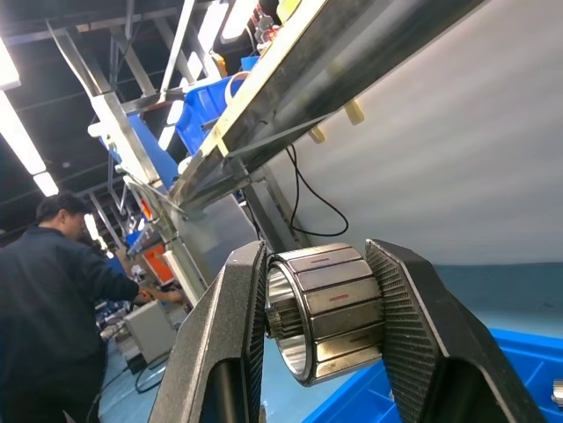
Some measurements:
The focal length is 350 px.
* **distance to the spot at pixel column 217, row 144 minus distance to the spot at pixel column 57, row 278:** -70.1 cm
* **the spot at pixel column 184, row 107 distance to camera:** 66.2 cm
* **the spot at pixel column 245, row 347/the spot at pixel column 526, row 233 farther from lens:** The spot at pixel column 526, row 233
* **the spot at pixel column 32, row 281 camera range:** 118.1 cm
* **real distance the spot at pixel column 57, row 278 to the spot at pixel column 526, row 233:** 137.5 cm
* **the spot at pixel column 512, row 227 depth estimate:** 55.3 cm
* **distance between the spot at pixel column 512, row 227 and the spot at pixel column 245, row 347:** 62.4 cm
